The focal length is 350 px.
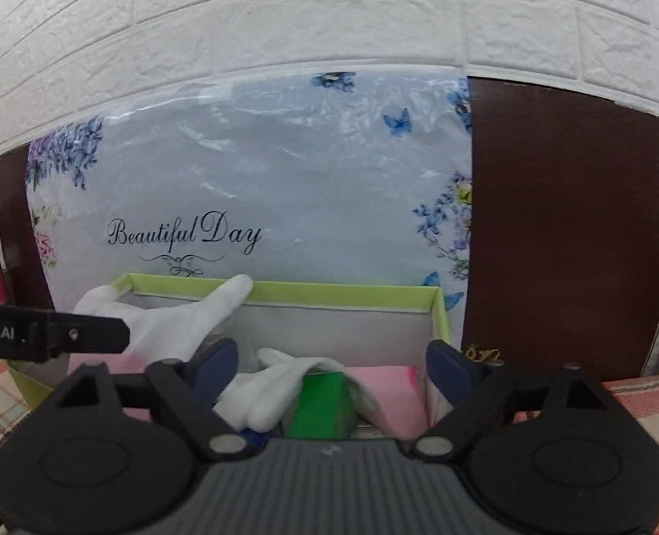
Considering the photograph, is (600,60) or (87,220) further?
(87,220)

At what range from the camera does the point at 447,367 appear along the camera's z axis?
4.41 inches

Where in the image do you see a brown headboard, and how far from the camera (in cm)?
(566, 235), 21.5 cm

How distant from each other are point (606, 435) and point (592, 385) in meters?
0.03

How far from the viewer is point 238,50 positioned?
9.42 inches

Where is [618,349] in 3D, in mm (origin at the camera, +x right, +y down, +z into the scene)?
(257, 76, 229)

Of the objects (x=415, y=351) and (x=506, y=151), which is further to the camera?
(x=415, y=351)

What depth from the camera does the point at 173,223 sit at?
0.28 meters

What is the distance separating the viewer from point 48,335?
0.347 ft

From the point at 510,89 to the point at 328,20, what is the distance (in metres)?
0.14

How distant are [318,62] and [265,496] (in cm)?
26.6

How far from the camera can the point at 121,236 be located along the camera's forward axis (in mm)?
294

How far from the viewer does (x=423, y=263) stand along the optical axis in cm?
24.4

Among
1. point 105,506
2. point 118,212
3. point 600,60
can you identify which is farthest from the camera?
point 118,212

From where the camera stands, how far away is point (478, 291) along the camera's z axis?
0.24 m

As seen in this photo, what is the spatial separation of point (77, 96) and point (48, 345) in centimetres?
32.9

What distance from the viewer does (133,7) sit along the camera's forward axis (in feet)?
0.78

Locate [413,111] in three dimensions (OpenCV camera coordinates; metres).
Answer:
(0.056, -0.103, 0.212)

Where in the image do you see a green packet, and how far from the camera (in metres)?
(320, 405), 0.156 metres
